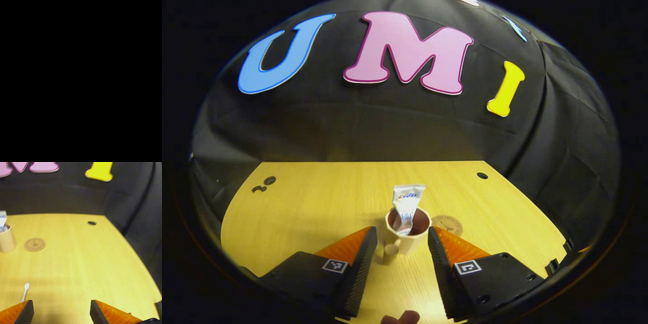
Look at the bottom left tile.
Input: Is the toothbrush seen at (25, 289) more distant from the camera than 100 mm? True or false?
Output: True.
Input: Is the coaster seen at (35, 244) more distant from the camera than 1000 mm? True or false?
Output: False.
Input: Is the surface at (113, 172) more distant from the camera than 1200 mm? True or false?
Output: False.
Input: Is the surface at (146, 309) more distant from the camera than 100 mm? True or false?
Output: True.
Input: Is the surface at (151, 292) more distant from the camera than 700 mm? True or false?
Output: False.
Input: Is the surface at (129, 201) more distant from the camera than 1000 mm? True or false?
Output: False.
